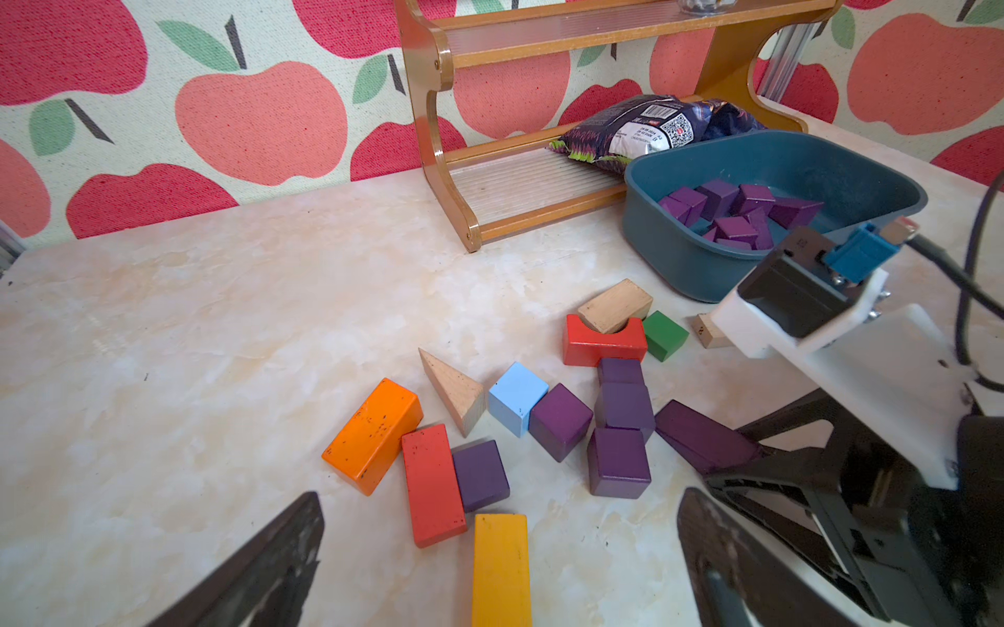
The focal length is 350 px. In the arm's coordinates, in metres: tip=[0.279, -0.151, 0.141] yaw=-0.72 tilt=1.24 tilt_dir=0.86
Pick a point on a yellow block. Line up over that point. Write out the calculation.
Yellow block: pixel (500, 570)
Spot straight below the gripper: (501, 581)
Error right in the picture: about 0.000 m
Error up in the picture: about 0.005 m
Picture right, in the arm's axes = (cos(yaw), sin(yaw)) = (cos(-0.72), sin(-0.72)) = (0.752, -0.659)
Picture up, in the arm's axes = (-sin(yaw), cos(yaw)) = (0.659, 0.752)
Move = error right * picture right + error up * picture up = 0.000 * (0.752, -0.659) + 0.005 * (0.659, 0.752) = (0.003, 0.004) m
Target = tip + move = (0.279, -0.151) + (0.003, 0.004) = (0.282, -0.147) m
Length of the move = sqrt(0.003^2 + 0.004^2) = 0.005 m
Lined up before moving (within 0.02 m)? 0.005 < 0.02, so yes
